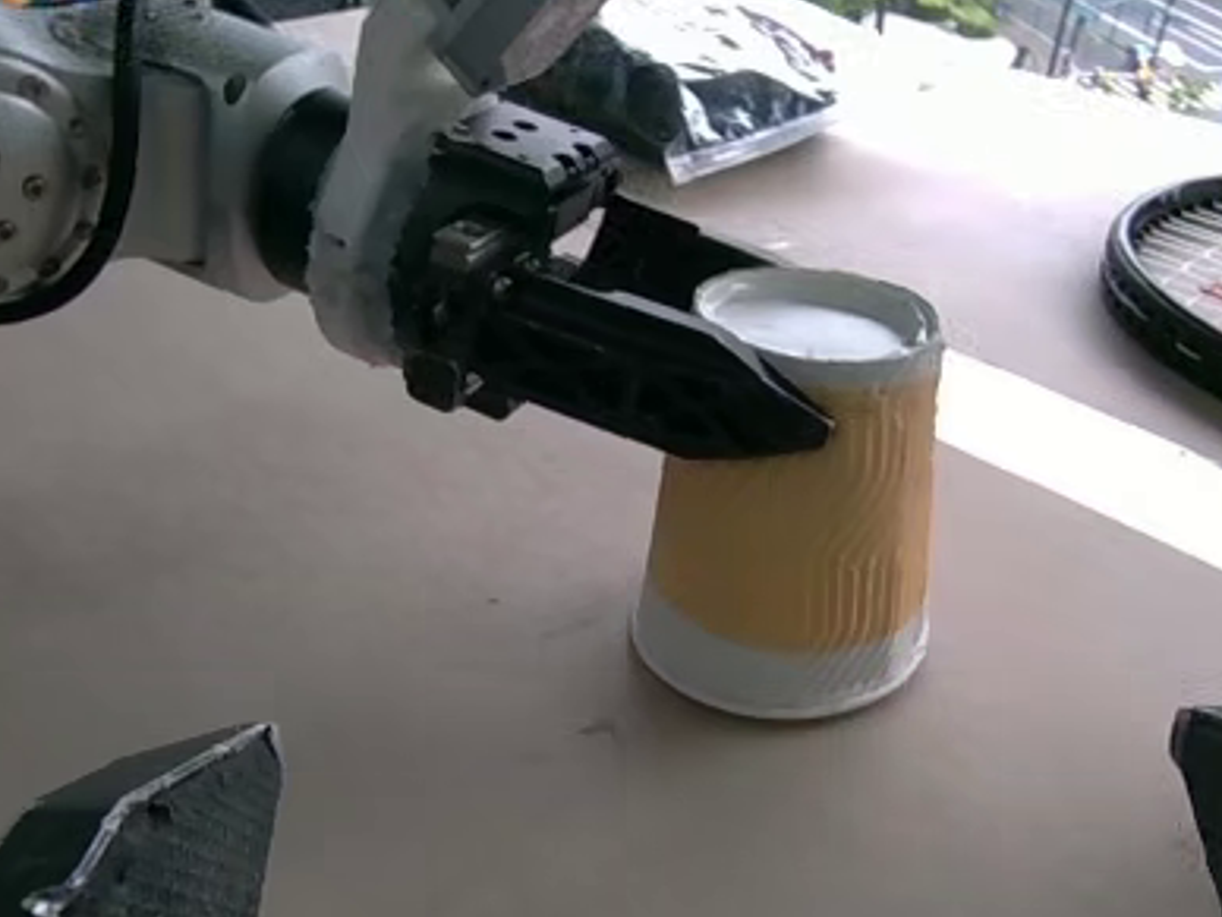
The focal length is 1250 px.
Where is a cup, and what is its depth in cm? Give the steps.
Pixel: (795, 508)
Endpoints: (762, 721), (848, 275)
Span in pixels = sqrt((848 - 762)^2 + (721 - 275)^2) = 454 px
Real span: about 10.1 cm
Distance = focal length * real span / span in pixels = 1250 * 10.1 / 454 = 27.8 cm
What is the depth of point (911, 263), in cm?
49.5
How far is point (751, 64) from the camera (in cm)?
53.6
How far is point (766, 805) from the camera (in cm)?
26.6
